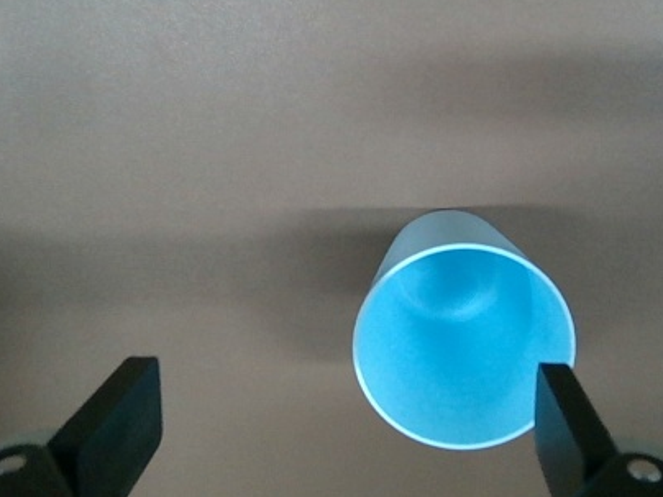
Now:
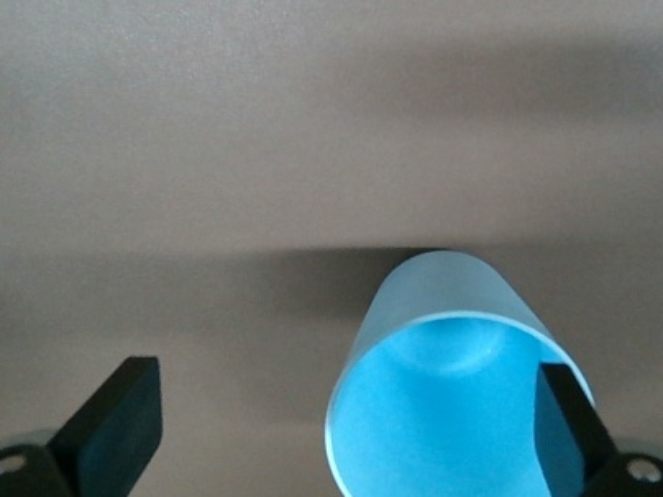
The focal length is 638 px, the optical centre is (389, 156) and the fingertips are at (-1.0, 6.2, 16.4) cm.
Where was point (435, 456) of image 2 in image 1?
[441, 379]
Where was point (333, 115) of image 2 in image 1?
[355, 93]
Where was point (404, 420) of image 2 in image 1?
[415, 351]
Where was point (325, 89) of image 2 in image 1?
[348, 70]
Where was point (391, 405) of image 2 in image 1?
[403, 340]
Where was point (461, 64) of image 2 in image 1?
[465, 51]
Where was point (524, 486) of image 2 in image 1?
[516, 399]
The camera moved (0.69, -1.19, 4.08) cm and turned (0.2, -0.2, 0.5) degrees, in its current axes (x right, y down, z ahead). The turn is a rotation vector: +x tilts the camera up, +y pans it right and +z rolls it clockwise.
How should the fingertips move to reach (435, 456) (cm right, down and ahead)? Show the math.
Same point in image 1: (441, 379)
Lens distortion: small
Corrected for the turn = (441, 379) rotated by (-0.2, 0.2, -0.5) degrees = (445, 381)
Parallax in y = 381 − 456 = -75 px
Pixels from centre = 381 − 156 = 225 px
Depth = (focal length × move down − pixels from centre × move ahead) / parallax = (638 × (-1.19) − 225 × 4.08) / (-75) = (-759.22 − 918) / (-75) = -1677.22 / (-75) = 22.4 cm
Right of the camera = (x − centre x) × depth / focal length = (435 − 389) × 22.4 / 638 = 1.6 cm
Down from the camera = (y − centre y) × depth / focal length = (456 − 156) × 22.4 / 638 = 10.5 cm
Offset = (right, down, depth) − fingertips = (1.6, 10.5, 22.4) − (-1.0, 6.2, 16.4) = (2.6, 4.3, 6.0) cm
Would the fingertips close on that exact spot? no
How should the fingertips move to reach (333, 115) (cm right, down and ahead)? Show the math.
Same point in image 1: (355, 93)
Lens distortion: small
Corrected for the turn = (355, 93) rotated by (-0.2, 0.2, -0.5) degrees = (357, 96)
Parallax in x = 357 − 333 = 24 px
Pixels from centre = 357 − 389 = -32 px
Depth = (focal length × move right − pixels from centre × move ahead) / parallax = (638 × 0.69 − (-32) × 4.08) / 24 = (440.22 − (-130.56)) / 24 = 570.78 / 24 = 23.8 cm
Right of the camera = (x − centre x) × depth / focal length = (333 − 389) × 23.8 / 638 = -2.1 cm
Down from the camera = (y − centre y) × depth / focal length = (115 − 156) × 23.8 / 638 = -1.5 cm
Offset = (right, down, depth) − fingertips = (-2.1, -1.5, 23.8) − (-1.0, 6.2, 16.4) = (-1.1, -7.7, 7.4) cm
Would the fingertips close on that exact spot? no
